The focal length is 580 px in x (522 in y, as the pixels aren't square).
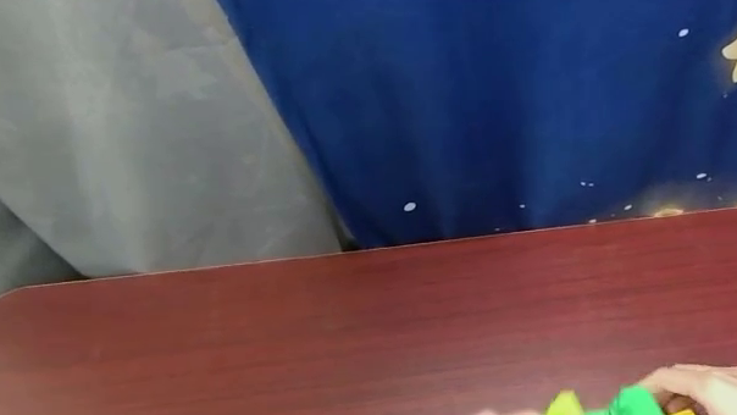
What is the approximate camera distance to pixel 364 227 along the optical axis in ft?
1.913

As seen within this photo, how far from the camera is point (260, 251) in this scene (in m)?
0.611

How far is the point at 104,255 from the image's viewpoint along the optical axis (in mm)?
642

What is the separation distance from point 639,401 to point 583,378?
0.332 feet

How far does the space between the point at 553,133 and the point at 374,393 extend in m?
0.286

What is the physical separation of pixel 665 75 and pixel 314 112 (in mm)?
272

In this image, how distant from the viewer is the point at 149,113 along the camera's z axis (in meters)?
0.478

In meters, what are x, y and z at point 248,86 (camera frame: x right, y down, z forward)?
(-0.083, -0.095, 0.444)

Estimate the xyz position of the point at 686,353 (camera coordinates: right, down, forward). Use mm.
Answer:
(266, 136, 439)

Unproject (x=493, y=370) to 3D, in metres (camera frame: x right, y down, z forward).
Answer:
(0.105, 0.153, 0.470)

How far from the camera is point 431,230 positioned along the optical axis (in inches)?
23.11

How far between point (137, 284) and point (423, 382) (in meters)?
0.334

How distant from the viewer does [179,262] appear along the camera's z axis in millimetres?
630

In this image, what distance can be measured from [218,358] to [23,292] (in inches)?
10.22

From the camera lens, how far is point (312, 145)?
496mm

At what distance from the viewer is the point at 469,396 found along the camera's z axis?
1.503 feet

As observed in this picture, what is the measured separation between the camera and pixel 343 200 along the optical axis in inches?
21.76
